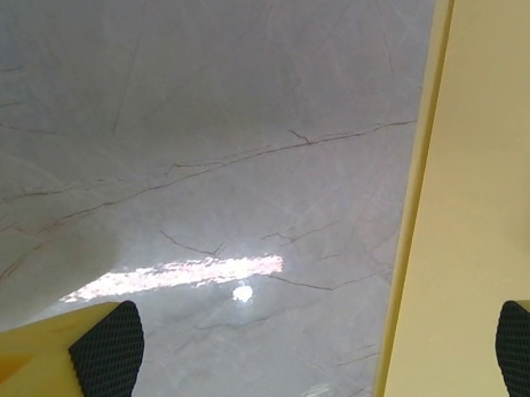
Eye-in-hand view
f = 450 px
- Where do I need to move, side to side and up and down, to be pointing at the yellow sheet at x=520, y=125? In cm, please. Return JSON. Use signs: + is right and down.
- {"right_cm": 7.5, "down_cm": -1.0}
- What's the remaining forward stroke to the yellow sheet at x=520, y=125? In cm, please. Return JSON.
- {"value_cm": 8.4}
